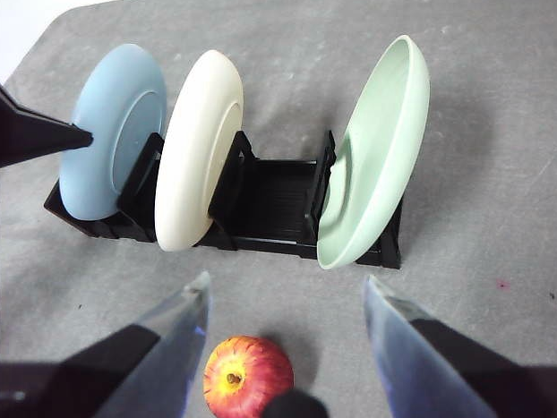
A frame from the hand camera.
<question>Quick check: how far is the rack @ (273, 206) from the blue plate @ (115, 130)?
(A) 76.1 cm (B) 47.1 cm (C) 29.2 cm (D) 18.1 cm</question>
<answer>D</answer>
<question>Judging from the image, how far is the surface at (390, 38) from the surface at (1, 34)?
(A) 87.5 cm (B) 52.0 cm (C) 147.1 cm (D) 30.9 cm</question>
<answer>A</answer>
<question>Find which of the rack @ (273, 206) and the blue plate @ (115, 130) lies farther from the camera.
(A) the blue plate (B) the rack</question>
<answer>B</answer>
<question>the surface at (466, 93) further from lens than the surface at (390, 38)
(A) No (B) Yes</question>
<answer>A</answer>
